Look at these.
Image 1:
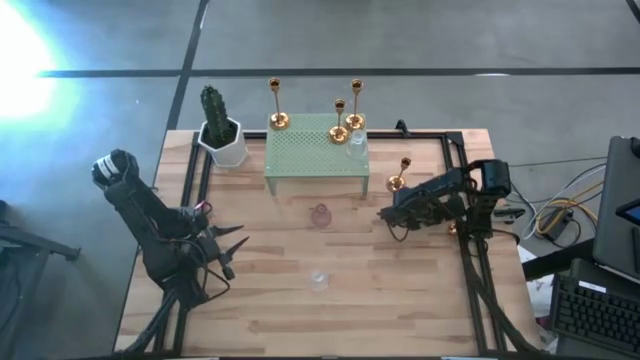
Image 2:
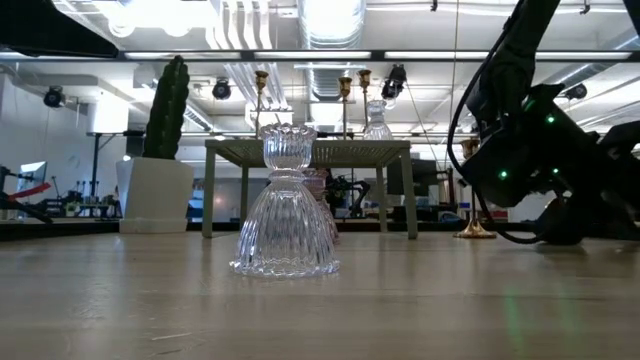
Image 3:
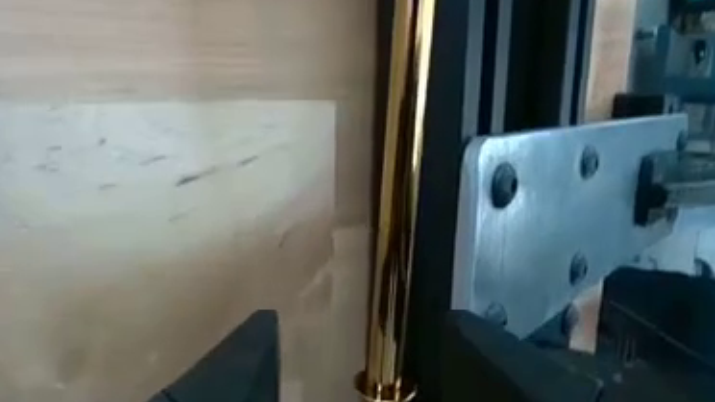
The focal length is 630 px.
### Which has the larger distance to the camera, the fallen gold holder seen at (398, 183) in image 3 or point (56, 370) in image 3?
the fallen gold holder seen at (398, 183) in image 3

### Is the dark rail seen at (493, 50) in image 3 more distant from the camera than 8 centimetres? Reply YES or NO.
YES

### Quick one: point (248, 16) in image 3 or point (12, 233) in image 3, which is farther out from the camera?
point (248, 16) in image 3

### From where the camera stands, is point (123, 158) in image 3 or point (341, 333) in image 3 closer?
point (123, 158) in image 3

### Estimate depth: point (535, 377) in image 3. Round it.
8 centimetres

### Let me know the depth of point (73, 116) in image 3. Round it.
8 centimetres

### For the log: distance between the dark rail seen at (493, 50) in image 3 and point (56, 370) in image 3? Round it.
10 centimetres

